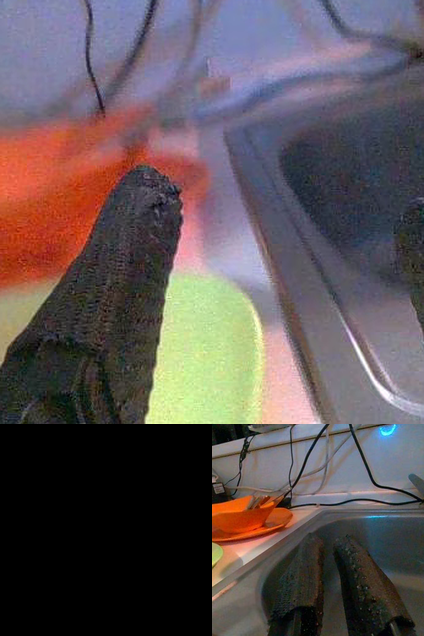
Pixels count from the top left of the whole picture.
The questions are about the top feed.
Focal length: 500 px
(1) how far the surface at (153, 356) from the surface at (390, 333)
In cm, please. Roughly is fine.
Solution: 14 centimetres
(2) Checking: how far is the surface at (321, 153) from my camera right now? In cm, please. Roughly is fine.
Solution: 45 centimetres
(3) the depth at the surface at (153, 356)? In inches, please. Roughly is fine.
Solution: 3 inches
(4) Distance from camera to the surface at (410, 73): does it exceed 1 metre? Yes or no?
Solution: no
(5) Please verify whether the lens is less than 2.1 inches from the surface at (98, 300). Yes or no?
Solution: no
